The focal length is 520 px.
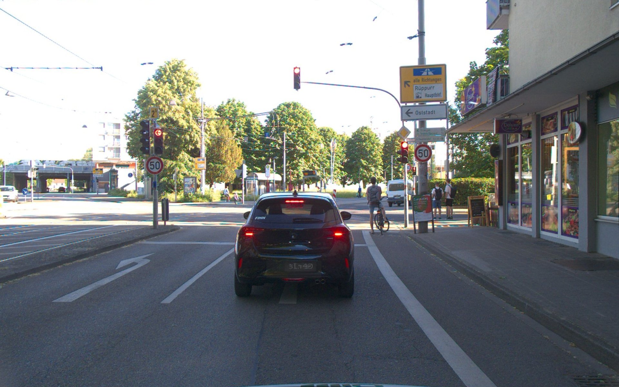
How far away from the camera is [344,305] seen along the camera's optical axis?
22.6 ft

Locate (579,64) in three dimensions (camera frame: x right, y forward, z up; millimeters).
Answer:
(4215, 8288, 1910)

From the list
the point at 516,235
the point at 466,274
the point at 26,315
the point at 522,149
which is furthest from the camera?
the point at 522,149

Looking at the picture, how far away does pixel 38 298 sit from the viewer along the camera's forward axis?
7.08 m

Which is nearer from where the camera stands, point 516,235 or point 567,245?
point 567,245

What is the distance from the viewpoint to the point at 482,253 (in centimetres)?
1099

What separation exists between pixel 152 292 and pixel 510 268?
5930mm

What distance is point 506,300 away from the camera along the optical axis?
24.1 feet

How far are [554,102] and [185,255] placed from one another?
912 centimetres

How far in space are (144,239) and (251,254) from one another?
8.75 m

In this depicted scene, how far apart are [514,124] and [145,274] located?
10022 millimetres

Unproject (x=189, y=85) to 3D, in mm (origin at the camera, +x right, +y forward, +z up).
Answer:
(-14071, 58486, 11229)

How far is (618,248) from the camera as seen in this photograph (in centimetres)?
990

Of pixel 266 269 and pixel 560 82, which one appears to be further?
pixel 560 82

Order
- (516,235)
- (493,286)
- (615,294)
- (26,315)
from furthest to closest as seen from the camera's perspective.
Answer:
(516,235) → (493,286) → (615,294) → (26,315)

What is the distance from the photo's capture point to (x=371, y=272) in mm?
9562

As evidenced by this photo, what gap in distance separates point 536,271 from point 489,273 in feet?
2.46

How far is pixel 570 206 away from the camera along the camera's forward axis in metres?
12.0

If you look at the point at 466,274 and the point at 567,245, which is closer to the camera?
the point at 466,274

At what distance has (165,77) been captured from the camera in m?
59.0

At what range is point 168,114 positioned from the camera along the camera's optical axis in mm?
56331

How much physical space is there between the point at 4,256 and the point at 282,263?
305 inches

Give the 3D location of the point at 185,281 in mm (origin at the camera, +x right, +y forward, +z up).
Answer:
(-2084, 8424, -1401)
